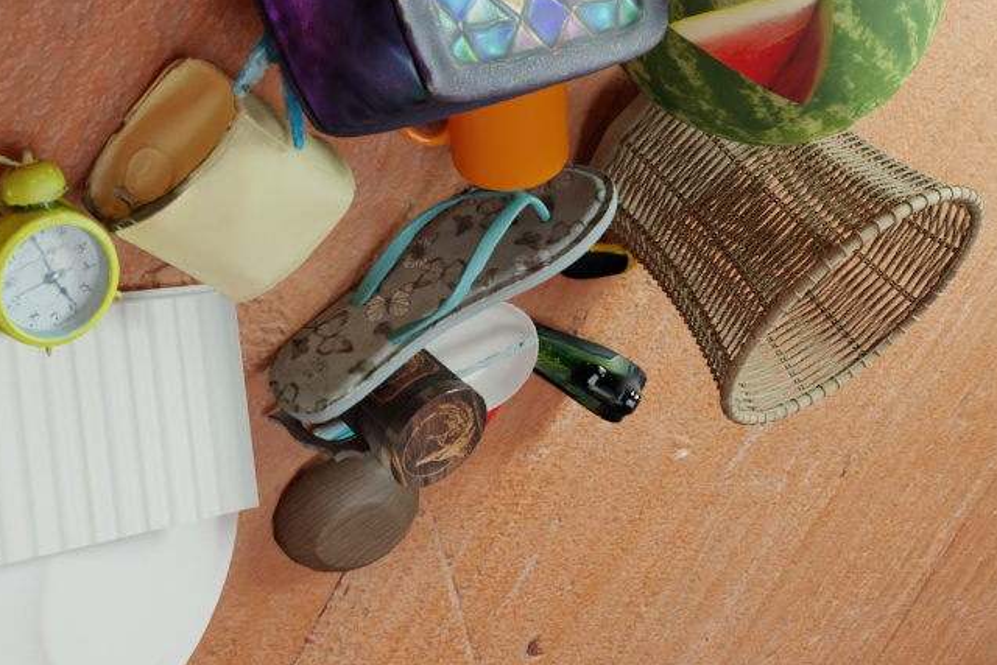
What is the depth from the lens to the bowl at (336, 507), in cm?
107.2
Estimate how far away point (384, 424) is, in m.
0.935
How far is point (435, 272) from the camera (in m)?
0.926
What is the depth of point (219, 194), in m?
0.772
